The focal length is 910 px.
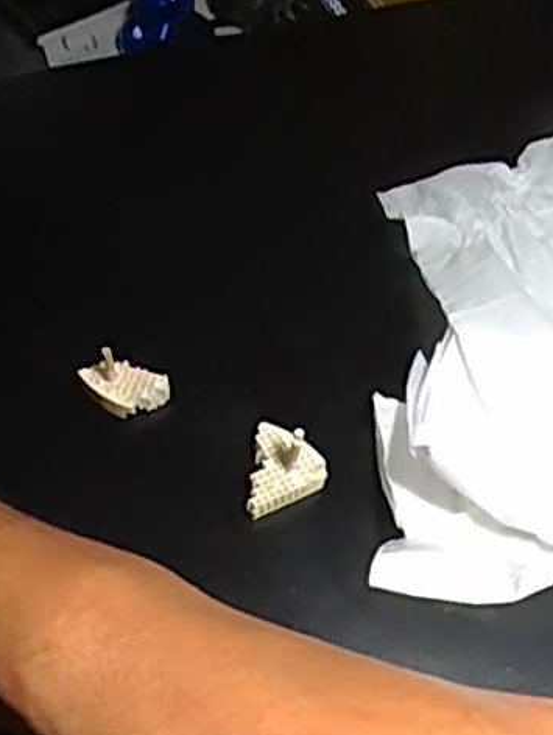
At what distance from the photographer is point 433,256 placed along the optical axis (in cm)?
36.6

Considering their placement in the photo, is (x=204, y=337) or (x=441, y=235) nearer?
(x=441, y=235)

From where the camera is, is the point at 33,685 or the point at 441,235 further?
the point at 441,235

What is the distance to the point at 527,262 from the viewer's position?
0.358 meters

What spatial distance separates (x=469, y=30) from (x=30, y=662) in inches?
17.23

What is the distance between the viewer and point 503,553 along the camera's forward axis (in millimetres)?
288

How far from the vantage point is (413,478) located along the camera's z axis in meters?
0.299

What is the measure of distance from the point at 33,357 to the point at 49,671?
1.521 feet

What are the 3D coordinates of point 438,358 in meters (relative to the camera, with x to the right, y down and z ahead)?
(0.058, -0.003, 0.328)

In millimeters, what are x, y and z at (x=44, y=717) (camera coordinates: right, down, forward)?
(-42, 63, 160)

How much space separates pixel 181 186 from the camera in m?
0.534

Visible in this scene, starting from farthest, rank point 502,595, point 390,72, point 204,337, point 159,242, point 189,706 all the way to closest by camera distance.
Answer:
point 204,337 > point 159,242 > point 390,72 > point 502,595 > point 189,706

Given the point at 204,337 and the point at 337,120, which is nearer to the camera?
the point at 337,120

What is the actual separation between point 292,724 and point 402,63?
428 millimetres

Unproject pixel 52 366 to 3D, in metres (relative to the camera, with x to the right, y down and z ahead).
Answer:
(-0.152, 0.000, 0.613)

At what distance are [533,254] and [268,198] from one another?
0.744 feet

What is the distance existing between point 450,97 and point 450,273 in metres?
0.205

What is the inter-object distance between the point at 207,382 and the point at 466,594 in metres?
0.398

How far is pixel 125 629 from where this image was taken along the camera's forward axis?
16.5 cm

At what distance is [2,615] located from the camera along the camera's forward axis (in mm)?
170

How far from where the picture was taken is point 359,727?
14.5 cm

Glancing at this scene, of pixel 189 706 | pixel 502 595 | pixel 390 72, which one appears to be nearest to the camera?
pixel 189 706

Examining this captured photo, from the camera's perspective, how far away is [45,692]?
0.160 m
